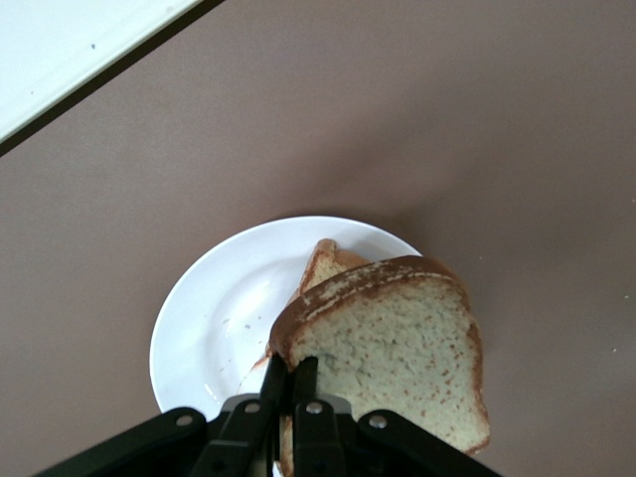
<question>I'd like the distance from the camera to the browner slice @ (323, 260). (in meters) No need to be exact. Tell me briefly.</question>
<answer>It's about 0.25 metres away.</answer>
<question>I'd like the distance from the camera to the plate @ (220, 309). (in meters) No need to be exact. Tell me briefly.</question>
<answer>It's about 0.28 metres away.</answer>
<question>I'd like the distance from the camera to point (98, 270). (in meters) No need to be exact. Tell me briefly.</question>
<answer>It's about 0.28 metres away.</answer>
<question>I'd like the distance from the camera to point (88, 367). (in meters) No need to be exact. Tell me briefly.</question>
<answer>It's about 0.29 metres away.</answer>
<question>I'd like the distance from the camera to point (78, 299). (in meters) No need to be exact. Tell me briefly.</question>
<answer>It's about 0.28 metres away.</answer>
